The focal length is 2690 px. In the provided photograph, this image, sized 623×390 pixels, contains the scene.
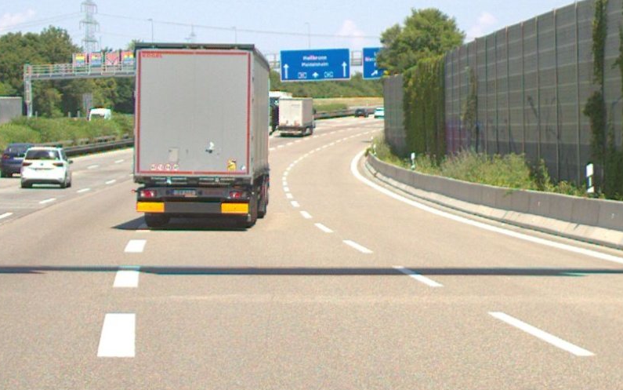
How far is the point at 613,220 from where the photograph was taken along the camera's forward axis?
5289 cm

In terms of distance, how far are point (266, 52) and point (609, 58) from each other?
1335cm

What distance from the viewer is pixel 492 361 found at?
69.0ft

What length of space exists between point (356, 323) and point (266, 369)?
19.3 feet

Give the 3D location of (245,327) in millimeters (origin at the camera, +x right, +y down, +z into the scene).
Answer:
(-602, 1202, 24562)

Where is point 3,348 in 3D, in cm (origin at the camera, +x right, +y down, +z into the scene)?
(-253, 125, 2206)

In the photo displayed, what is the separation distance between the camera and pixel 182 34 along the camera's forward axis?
56.5m

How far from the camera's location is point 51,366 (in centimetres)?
2007

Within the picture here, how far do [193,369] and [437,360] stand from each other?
2373 mm

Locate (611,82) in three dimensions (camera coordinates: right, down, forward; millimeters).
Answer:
(7376, -2741, 66100)

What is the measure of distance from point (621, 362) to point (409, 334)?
3.64m

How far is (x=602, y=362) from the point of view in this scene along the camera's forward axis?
823 inches

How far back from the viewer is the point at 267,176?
5646 cm

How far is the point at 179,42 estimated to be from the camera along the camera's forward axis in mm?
56174

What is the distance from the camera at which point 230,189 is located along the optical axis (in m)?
56.5

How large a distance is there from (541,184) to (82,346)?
143 ft

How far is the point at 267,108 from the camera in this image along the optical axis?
56.1 metres
